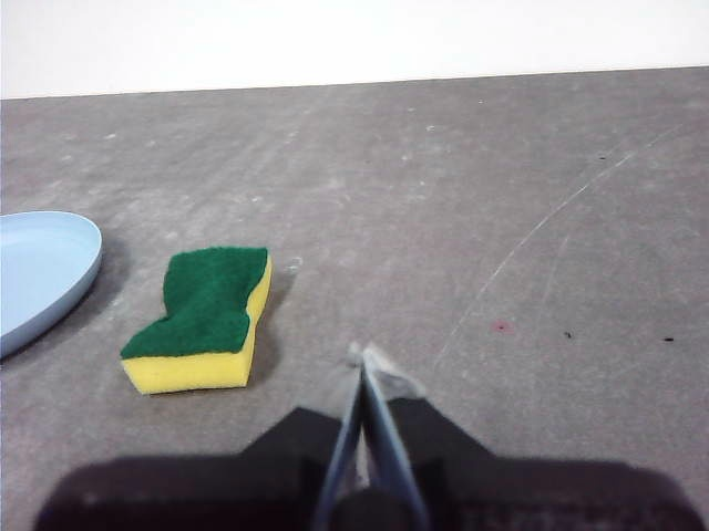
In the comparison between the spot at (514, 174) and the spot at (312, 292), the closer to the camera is the spot at (312, 292).
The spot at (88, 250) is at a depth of 0.398 m.
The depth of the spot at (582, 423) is 0.246 m.
